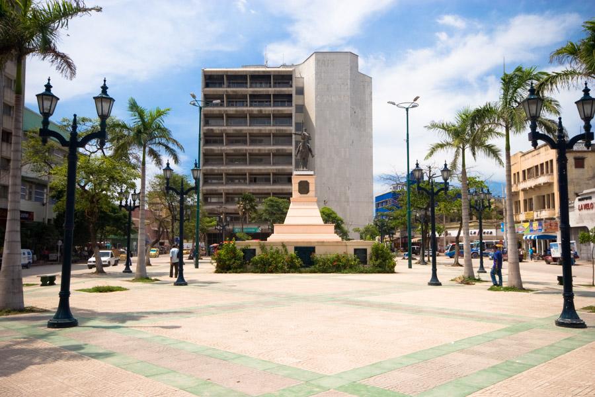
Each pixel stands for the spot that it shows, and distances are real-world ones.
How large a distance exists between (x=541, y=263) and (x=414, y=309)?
1651 inches

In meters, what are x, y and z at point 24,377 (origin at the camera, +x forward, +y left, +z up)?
(5.98, 3.44, -2.25)

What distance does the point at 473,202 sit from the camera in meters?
46.4

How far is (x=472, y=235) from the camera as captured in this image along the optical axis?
75.1 metres

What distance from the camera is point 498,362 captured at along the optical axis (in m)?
6.72

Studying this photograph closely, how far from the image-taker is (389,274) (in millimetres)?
26688

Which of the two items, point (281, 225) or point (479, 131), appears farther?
point (281, 225)

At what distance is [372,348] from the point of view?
7574 mm

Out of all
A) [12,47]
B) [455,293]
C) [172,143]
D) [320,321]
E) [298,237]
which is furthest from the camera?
[298,237]

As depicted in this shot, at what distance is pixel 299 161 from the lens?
1382 inches

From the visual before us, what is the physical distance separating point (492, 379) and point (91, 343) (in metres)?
6.27

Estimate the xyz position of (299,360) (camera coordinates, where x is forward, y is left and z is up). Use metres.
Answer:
(6.81, -0.02, -2.33)

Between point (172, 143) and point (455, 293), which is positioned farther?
point (172, 143)

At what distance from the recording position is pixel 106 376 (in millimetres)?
5984

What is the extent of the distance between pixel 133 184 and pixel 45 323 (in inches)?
803

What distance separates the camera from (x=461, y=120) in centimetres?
2173

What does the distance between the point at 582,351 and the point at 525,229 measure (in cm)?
5857

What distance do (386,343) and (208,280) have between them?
15.8 metres

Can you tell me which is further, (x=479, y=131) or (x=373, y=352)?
(x=479, y=131)

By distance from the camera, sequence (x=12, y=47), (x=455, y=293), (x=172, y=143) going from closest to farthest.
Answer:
1. (x=12, y=47)
2. (x=455, y=293)
3. (x=172, y=143)

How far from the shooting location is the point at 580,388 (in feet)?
18.2

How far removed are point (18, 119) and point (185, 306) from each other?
257 inches

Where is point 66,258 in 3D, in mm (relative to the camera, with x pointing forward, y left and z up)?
(9914, 4824, -1249)
